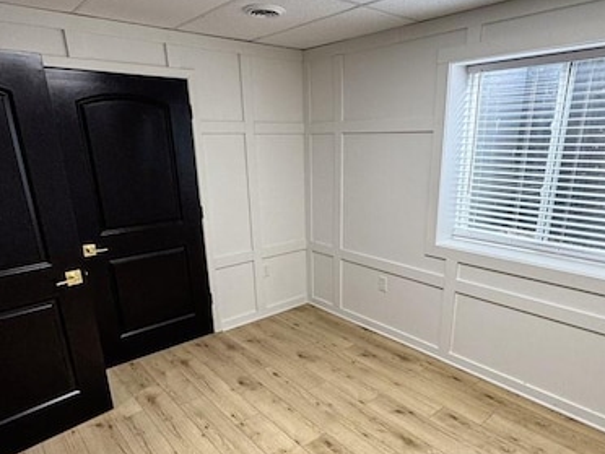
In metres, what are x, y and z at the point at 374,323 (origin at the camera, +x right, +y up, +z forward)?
(0.64, -0.86, 3.47)

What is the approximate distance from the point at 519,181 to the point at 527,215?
22cm

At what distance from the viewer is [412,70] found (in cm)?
290

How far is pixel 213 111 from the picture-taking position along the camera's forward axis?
334cm

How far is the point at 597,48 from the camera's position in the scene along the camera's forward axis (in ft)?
6.89

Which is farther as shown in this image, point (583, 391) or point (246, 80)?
point (246, 80)

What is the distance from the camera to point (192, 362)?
3070mm

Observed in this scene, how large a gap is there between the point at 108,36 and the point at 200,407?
2.43m

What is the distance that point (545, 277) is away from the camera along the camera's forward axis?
228 cm

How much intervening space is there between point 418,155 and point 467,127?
1.18 feet

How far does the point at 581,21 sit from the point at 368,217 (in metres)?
1.80

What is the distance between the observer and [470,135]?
9.02 feet

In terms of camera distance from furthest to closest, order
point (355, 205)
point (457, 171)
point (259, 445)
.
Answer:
point (355, 205) → point (457, 171) → point (259, 445)

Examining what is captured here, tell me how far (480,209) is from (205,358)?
231 centimetres

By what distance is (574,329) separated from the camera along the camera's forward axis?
7.17 feet

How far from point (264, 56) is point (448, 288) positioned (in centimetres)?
236

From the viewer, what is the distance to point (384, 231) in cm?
326

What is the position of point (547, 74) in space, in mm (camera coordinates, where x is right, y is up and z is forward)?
(1403, 852, 2374)

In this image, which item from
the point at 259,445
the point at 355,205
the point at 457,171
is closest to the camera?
the point at 259,445

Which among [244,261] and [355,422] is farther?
[244,261]

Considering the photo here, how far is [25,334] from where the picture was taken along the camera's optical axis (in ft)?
7.18

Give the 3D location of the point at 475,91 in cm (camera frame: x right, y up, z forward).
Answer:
(113, 85, 270)
